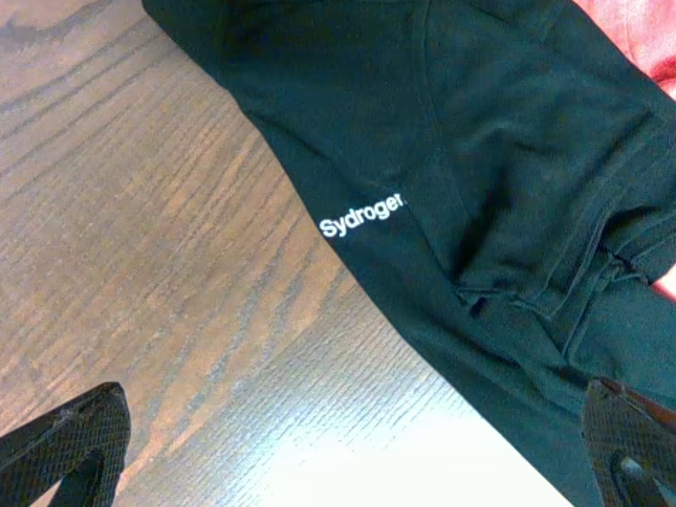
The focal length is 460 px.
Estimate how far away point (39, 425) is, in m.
0.076
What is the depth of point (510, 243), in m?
0.288
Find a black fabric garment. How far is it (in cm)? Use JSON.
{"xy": [511, 181], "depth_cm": 29.2}
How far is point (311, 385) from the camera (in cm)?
31.0
